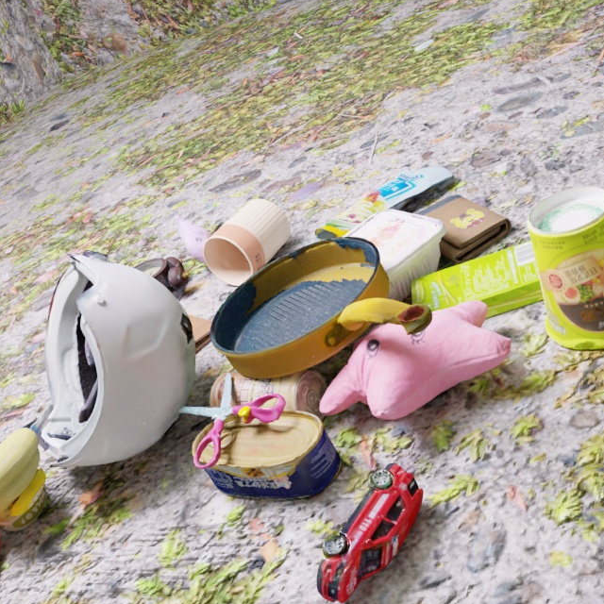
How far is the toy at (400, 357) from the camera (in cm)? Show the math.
Edge pixels: (320, 404), (487, 313)
True size ≈ 18.0 cm
Size in the image = √((487 − 320)² + (404 − 313)²) = 190 px
Focal length ≈ 870 px
Depth = focal length × true size / size in the image = 870 × 18.0 / 190 = 82.4 cm
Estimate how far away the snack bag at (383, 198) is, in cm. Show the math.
Edge pixels: (316, 236), (442, 167)
True size ≈ 19.9 cm
Size in the image = √((442 − 316)² + (236 − 167)²) = 144 px
Depth = focal length × true size / size in the image = 870 × 19.9 / 144 = 120.2 cm
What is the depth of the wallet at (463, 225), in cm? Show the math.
Edge pixels: (441, 255), (506, 217)
True size ≈ 9.2 cm
Size in the image = √((506 − 441)² + (255 − 217)²) = 75 px
Depth = focal length × true size / size in the image = 870 × 9.2 / 75 = 106.7 cm
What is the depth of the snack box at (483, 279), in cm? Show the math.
Edge pixels: (412, 302), (535, 263)
True size ≈ 13.9 cm
Size in the image = √((535 − 412)² + (302 − 263)²) = 129 px
Depth = focal length × true size / size in the image = 870 × 13.9 / 129 = 93.7 cm
